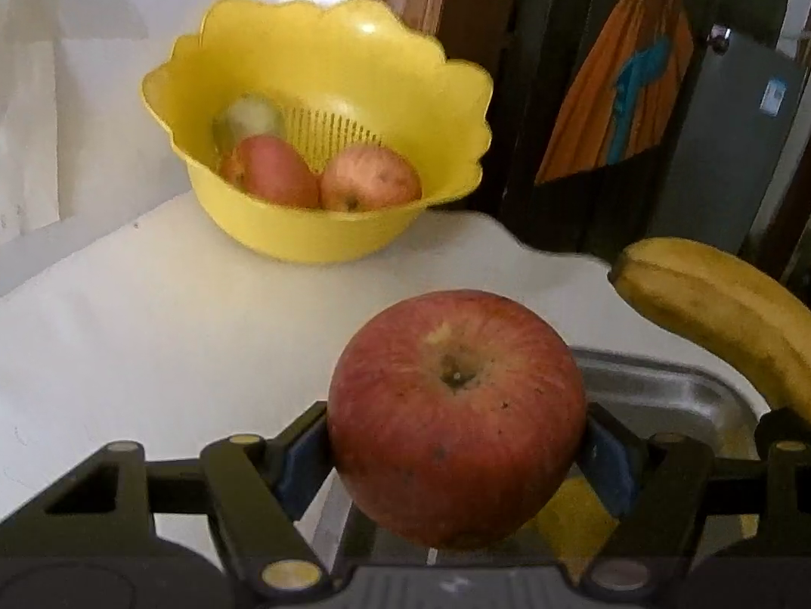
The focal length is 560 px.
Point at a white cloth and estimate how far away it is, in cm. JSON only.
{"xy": [168, 337], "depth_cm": 26.1}
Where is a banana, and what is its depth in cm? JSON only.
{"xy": [701, 293], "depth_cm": 16.4}
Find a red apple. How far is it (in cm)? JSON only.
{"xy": [457, 395], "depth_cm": 11.6}
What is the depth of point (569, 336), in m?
0.339
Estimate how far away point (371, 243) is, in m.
0.328
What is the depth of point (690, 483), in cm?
8.1
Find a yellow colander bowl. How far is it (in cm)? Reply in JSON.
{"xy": [344, 71], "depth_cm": 39.7}
